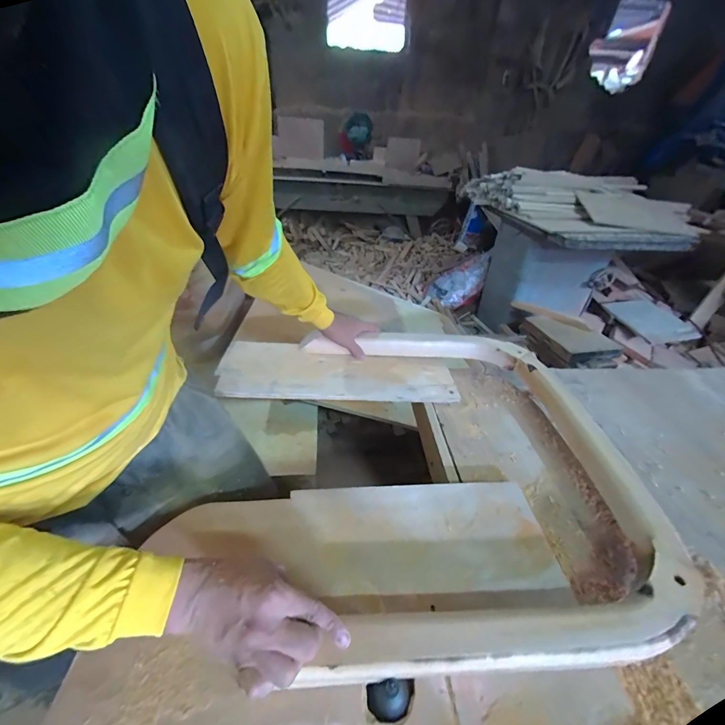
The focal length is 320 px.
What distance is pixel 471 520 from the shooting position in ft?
1.47

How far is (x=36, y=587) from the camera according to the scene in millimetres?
244

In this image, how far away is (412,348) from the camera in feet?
2.44

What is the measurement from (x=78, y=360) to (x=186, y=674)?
0.32 m

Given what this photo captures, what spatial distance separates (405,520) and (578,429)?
35.3 centimetres

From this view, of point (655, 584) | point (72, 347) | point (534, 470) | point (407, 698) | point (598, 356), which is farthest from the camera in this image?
point (598, 356)

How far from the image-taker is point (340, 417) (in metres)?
1.23

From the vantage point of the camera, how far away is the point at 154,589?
0.923ft

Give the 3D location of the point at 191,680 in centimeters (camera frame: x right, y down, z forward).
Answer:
(-16.6, 30.8, 30.9)

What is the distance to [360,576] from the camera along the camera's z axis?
389 millimetres

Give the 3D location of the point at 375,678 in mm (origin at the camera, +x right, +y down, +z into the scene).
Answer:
(13, 302, 305)

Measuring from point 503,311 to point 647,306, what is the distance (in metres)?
0.90

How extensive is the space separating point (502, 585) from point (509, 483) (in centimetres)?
16.2

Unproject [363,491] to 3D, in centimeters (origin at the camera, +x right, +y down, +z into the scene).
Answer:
(0.1, 19.1, 47.3)

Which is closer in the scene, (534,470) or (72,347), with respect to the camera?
(72,347)

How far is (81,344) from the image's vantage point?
20.2cm

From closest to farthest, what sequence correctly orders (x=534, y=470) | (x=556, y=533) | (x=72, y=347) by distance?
(x=72, y=347), (x=556, y=533), (x=534, y=470)

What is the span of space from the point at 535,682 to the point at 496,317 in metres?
1.93

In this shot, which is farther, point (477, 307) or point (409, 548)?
point (477, 307)

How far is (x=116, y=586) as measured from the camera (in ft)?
0.89

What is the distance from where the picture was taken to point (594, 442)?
523 mm

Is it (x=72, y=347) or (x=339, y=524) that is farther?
(x=339, y=524)

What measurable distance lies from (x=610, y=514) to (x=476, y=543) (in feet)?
0.74
